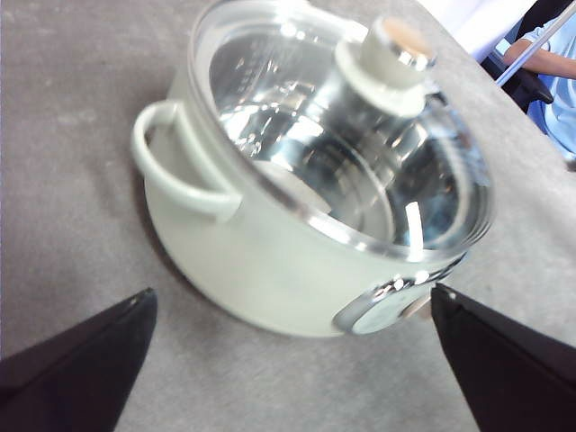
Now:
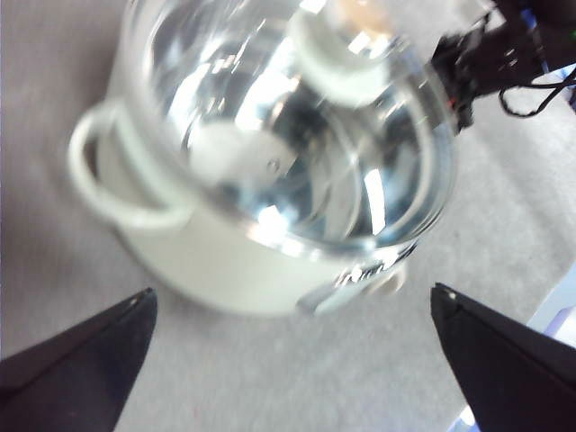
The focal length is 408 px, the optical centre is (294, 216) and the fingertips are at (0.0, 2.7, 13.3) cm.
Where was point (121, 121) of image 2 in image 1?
[182, 114]
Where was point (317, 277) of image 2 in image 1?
[358, 283]
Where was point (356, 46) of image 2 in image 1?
[405, 58]
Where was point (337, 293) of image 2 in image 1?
[377, 309]
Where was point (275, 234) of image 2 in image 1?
[321, 220]
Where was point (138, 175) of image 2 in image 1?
[193, 162]
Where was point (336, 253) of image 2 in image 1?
[380, 252]
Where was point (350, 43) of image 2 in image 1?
[400, 55]
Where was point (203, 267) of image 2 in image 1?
[243, 266]
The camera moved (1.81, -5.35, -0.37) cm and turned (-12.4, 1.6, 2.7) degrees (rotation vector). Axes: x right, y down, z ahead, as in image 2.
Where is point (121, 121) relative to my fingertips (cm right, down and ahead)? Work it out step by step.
In image 1: (182, 114)
Lens distortion: small
With the camera's turn undone = (182, 114) rotated by (12.4, -1.6, -2.7) degrees = (152, 18)
Disparity in y = 18 − 121 = -103 px
Pixels from centre = 18 − 216 = -198 px
Depth = (focal length × move down − pixels from centre × move ahead) ÷ disparity = (408 × (-5.35) − (-198) × (-0.37)) ÷ (-103) = (-2182.8 − 73.26) ÷ (-103) = -2256.06 ÷ (-103) = 21.9 cm
Right of the camera = (x − centre x) × depth ÷ focal length = (121 − 294) × 21.9 ÷ 408 = -9.3 cm
Down from the camera = (y − centre y) × depth ÷ focal length = (121 − 216) × 21.9 ÷ 408 = -5.1 cm
From the fingertips = (right, down, depth) − fingertips = (-9.3, -5.1, 21.9) − (0.0, 2.7, 13.3) = (-9.3, -7.8, 8.6) cm
Between the fingers? no
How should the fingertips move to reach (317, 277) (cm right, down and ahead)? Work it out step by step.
In image 1: (358, 283)
Lens distortion: small
With the camera's turn undone = (358, 283) rotated by (12.4, -1.6, -2.7) degrees = (347, 191)
Disparity in y = 191 − 277 = -86 px
Pixels from centre = 191 − 216 = -25 px
Depth = (focal length × move down − pixels from centre × move ahead) ÷ disparity = (408 × (-5.35) − (-25) × (-0.37)) ÷ (-86) = (-2182.8 − 9.25) ÷ (-86) = -2192.05 ÷ (-86) = 25.5 cm
Right of the camera = (x − centre x) × depth ÷ focal length = (317 − 294) × 25.5 ÷ 408 = 1.4 cm
Down from the camera = (y − centre y) × depth ÷ focal length = (277 − 216) × 25.5 ÷ 408 = 3.8 cm
From the fingertips = (right, down, depth) − fingertips = (1.4, 3.8, 25.5) − (0.0, 2.7, 13.3) = (1.4, 1.1, 12.2) cm
Between the fingers? no
